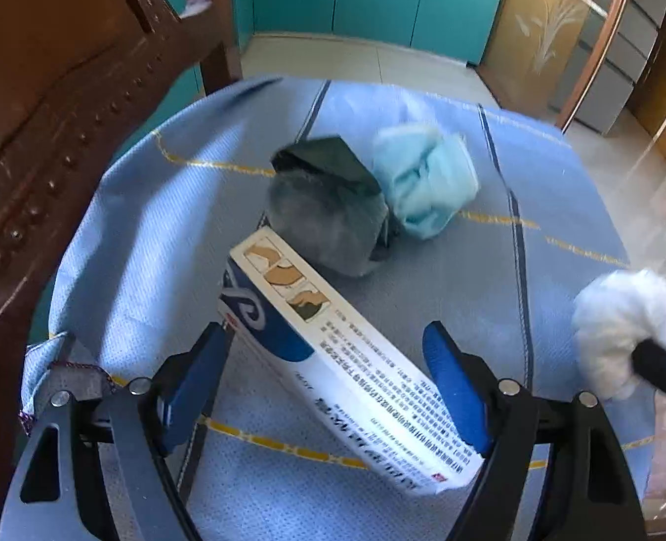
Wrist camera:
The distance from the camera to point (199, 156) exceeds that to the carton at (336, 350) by 9.3 centimetres.
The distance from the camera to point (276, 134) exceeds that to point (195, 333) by 7.7 centimetres.
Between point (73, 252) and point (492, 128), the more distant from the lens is point (492, 128).
